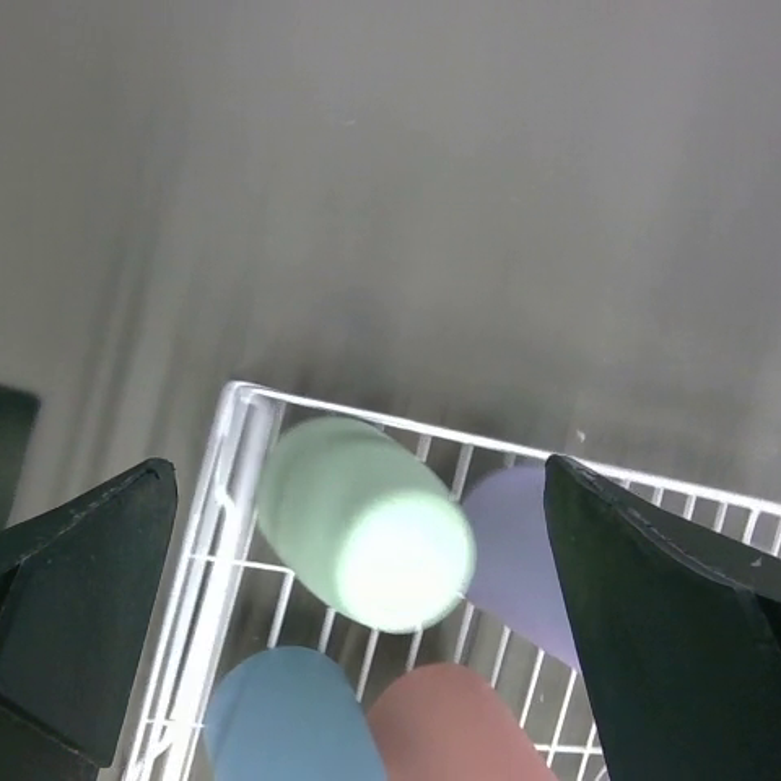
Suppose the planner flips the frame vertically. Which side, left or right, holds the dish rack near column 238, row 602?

Left.

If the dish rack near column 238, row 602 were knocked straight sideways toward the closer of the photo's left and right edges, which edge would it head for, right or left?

Left.

